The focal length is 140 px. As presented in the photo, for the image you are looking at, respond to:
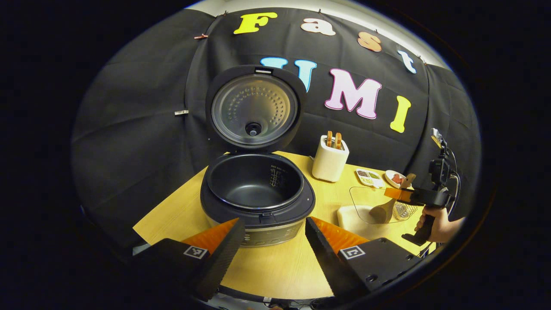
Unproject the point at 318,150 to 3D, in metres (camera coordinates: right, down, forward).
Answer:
(0.179, -0.035, 0.556)

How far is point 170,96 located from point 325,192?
3.314 ft

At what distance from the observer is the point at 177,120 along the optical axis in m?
0.69

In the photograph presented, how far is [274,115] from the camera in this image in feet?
1.07

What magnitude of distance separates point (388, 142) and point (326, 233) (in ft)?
3.14

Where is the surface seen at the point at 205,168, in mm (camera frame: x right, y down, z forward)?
(-308, 53, 544)

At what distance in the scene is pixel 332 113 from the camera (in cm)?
71.0

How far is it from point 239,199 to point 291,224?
19.1cm

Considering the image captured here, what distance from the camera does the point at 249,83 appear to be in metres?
0.25

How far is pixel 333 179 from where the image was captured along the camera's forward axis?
549 mm

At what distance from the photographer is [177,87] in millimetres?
589

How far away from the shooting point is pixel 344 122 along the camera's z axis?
0.72m

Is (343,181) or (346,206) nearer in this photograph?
(346,206)

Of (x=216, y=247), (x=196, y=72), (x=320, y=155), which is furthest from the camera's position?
(x=196, y=72)

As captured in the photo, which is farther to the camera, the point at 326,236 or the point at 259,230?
the point at 259,230

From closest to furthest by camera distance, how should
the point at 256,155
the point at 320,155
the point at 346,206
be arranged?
the point at 256,155, the point at 346,206, the point at 320,155

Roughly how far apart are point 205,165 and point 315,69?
3.401 feet

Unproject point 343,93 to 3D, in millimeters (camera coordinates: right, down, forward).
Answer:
(391, -424, 650)

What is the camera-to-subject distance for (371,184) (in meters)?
0.54

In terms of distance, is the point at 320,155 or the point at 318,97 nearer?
the point at 320,155

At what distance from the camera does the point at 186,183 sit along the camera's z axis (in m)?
0.43

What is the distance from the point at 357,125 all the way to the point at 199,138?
1037 mm

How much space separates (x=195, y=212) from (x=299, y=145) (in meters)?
0.67
